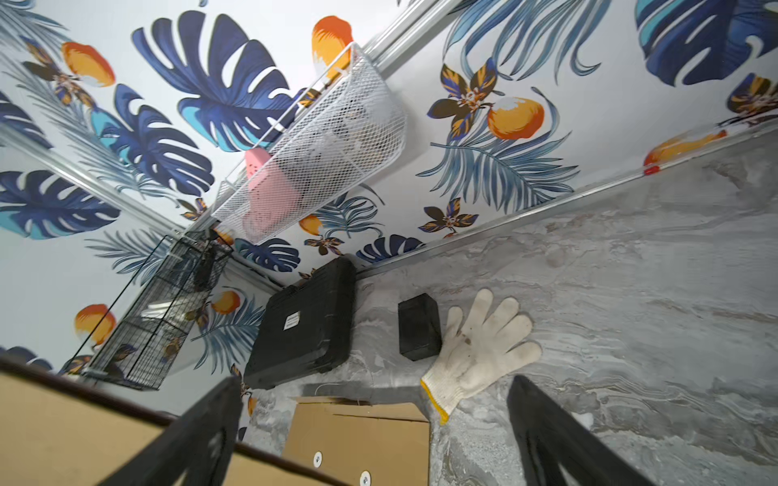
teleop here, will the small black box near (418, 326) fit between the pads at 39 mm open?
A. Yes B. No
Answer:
B
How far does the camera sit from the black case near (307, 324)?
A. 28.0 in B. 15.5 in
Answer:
A
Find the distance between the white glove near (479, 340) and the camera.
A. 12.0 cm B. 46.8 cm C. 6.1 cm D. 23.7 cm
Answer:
B
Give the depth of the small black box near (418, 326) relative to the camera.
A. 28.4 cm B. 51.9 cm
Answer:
B
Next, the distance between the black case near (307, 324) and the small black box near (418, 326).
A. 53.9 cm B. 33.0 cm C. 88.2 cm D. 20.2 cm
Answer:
B
